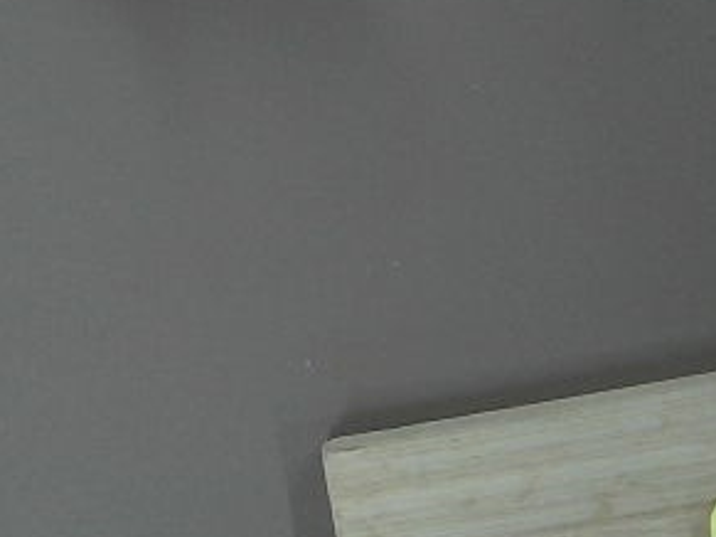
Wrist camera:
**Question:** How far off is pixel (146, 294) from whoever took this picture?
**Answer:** Roughly 0.389 meters from the viewpoint.

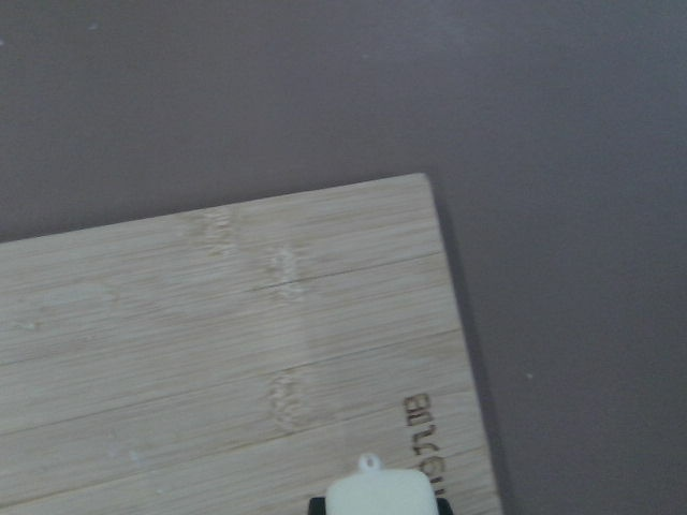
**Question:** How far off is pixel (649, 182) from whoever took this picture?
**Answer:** Roughly 0.238 meters from the viewpoint.

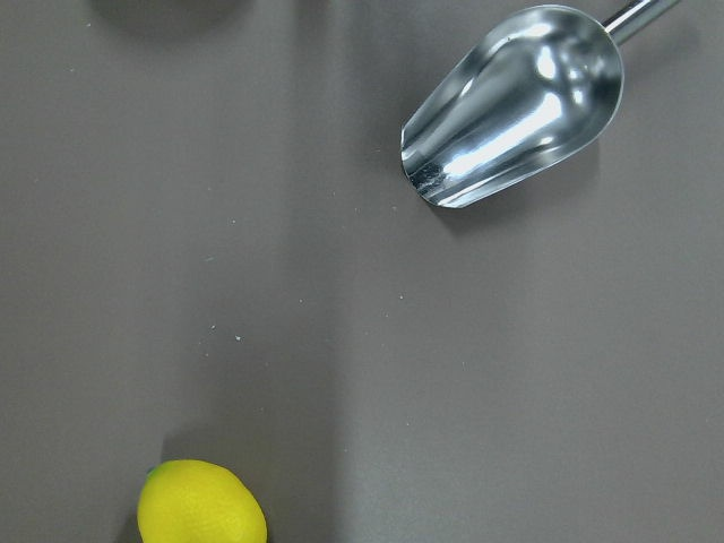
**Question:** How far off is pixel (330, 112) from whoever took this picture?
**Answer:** Roughly 0.379 meters from the viewpoint.

